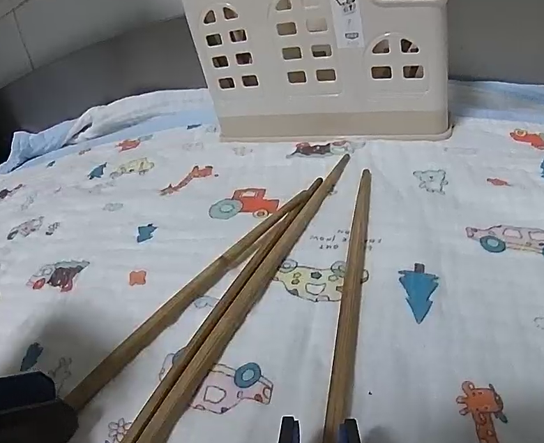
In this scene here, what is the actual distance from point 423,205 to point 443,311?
82mm

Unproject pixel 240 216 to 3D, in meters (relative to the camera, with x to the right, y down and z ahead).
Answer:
(-0.019, -0.003, 0.261)

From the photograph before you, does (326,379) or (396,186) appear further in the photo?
(396,186)

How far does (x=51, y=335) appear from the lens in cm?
21.1

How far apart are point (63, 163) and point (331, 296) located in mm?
396

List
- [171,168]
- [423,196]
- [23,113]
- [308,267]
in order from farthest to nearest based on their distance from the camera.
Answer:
[23,113] > [171,168] > [423,196] > [308,267]

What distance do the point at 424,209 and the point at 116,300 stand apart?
0.576 feet

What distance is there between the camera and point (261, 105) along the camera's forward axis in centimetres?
33.7

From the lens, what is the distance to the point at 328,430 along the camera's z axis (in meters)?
0.130

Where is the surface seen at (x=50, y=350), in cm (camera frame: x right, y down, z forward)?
(-12.1, 6.2, 20.2)

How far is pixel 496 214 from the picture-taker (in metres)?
0.213

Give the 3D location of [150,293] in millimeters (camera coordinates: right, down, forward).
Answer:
(-65, 36, 219)

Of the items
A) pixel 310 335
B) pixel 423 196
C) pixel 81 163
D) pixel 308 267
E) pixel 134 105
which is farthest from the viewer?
pixel 134 105

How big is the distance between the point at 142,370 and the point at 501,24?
0.408m

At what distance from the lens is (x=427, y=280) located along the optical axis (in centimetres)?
18.1

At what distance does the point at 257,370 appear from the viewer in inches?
6.36

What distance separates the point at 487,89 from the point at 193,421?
377 millimetres

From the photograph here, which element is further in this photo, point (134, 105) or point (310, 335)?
point (134, 105)

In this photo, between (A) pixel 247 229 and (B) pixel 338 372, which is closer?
(B) pixel 338 372

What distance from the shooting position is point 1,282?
0.907 feet

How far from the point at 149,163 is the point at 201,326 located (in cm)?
22.4

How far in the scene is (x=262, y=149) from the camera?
0.336 meters

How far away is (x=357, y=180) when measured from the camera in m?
0.266
